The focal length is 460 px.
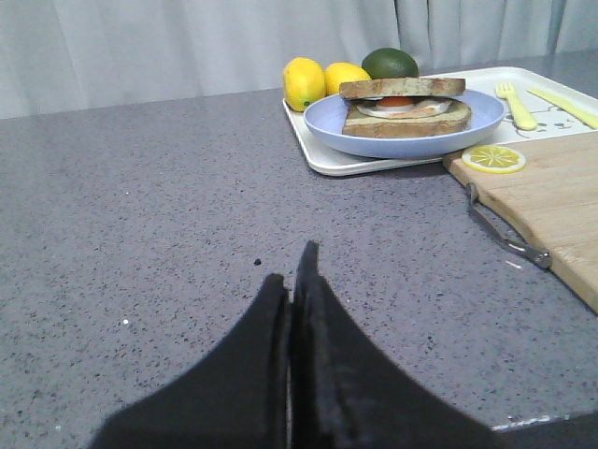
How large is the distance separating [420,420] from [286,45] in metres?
0.745

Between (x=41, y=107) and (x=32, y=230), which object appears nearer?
(x=32, y=230)

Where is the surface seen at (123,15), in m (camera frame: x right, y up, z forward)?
(-0.260, 0.278, 0.683)

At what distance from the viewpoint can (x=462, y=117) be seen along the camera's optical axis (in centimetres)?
50.4

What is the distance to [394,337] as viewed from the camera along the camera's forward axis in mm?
288

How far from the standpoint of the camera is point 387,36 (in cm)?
75.4

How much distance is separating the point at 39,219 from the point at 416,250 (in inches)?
14.18

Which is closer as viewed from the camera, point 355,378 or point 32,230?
point 355,378

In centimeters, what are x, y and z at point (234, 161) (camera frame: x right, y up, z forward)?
(-7.6, 5.0, 53.6)

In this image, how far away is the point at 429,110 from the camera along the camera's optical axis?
50.7 centimetres

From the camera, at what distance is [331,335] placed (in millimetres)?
87

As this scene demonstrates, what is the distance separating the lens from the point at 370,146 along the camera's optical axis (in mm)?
450

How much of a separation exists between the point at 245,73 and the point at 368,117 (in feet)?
1.018

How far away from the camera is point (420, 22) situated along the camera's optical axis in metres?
0.756

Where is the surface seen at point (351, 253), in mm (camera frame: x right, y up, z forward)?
(42, -39, 367)

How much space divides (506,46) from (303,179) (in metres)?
0.545

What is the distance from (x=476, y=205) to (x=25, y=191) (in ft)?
1.541

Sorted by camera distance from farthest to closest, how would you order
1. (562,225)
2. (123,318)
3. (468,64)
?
(468,64), (562,225), (123,318)

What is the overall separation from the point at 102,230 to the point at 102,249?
3.2 centimetres

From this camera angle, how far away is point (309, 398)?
82 mm

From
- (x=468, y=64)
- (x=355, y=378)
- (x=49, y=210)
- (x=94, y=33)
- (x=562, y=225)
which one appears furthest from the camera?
(x=468, y=64)

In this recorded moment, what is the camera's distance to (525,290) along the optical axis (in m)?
0.315
